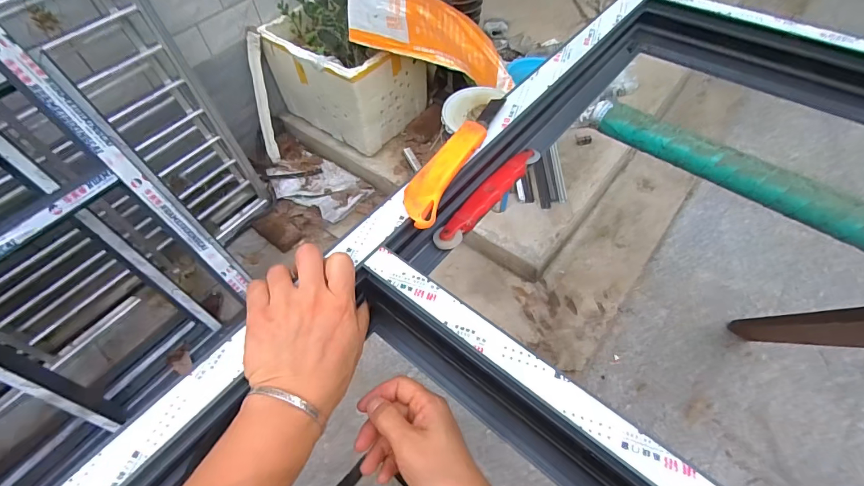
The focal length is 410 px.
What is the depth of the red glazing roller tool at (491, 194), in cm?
49.5
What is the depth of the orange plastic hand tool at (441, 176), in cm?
42.0
